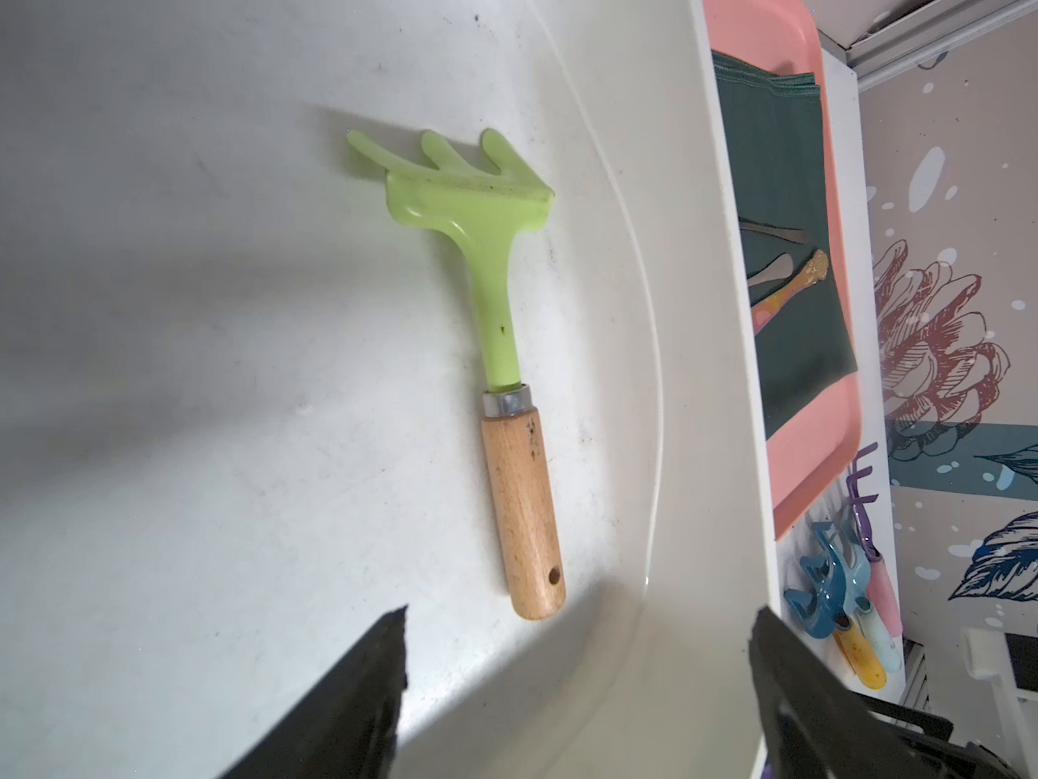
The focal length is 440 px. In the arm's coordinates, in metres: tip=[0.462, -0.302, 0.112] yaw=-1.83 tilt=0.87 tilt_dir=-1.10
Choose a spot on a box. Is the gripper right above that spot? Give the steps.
Box: at (692, 405)
Where the gripper would land: (418, 540)
Gap right in the image ~ 0.096 m
Gap up in the image ~ 0.046 m
Image right, in the arm's axes = (cos(yaw), sin(yaw)) = (cos(-1.83), sin(-1.83)) = (-0.256, -0.967)
Image up, in the arm's axes = (-sin(yaw), cos(yaw)) = (0.967, -0.256)
Move = gap right * image right + gap up * image up = 0.096 * (-0.256, -0.967) + 0.046 * (0.967, -0.256) = (0.020, -0.105) m
Target = tip + move = (0.462, -0.302) + (0.020, -0.105) = (0.482, -0.407) m
Distance to move = sqrt(0.020**2 + (-0.105)**2) = 0.107 m
Lined up (within 0.02 m)? 0.107 >= 0.02, so no
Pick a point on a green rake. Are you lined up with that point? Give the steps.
Green rake: at (503, 350)
Where the gripper would land: (418, 540)
Gap right in the image ~ 0.022 m
Gap up in the image ~ 0.066 m
Image right, in the arm's axes = (cos(yaw), sin(yaw)) = (cos(-1.83), sin(-1.83)) = (-0.256, -0.967)
Image up, in the arm's axes = (-sin(yaw), cos(yaw)) = (0.967, -0.256)
Move = gap right * image right + gap up * image up = 0.022 * (-0.256, -0.967) + 0.066 * (0.967, -0.256) = (0.058, -0.038) m
Target = tip + move = (0.462, -0.302) + (0.058, -0.038) = (0.520, -0.340) m
Distance to move = sqrt(0.058**2 + (-0.038)**2) = 0.069 m
Lined up (within 0.02 m)? 0.069 >= 0.02, so no
